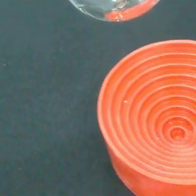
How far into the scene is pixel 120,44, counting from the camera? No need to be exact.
roughly 0.33 meters
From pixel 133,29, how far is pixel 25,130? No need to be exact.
roughly 0.13 meters
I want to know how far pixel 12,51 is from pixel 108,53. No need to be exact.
roughly 0.09 meters
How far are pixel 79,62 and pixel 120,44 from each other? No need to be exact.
roughly 0.04 meters
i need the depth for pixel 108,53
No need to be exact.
roughly 0.33 meters
